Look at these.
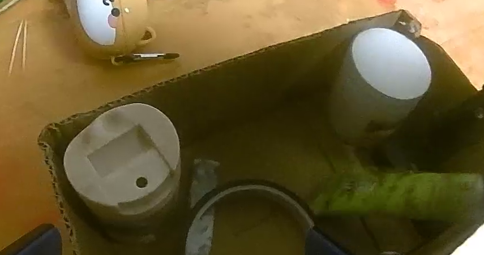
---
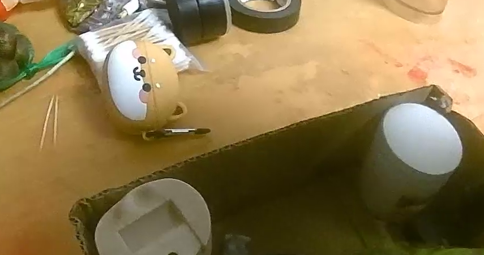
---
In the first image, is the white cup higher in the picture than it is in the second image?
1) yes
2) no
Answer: 1
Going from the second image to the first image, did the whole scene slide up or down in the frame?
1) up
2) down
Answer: 1
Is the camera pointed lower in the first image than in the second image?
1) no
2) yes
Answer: 2
